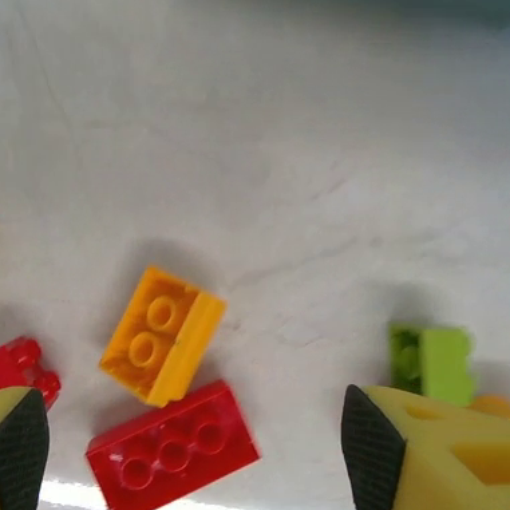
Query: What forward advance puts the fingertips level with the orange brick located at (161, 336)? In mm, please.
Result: 101 mm
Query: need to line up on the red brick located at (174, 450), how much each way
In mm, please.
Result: 7 mm to the left and 105 mm down
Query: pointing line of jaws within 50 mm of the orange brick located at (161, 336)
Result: No
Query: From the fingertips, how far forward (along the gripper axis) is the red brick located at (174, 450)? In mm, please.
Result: 80 mm
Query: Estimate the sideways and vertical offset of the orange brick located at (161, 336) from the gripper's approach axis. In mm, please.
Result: 12 mm to the left and 64 mm down
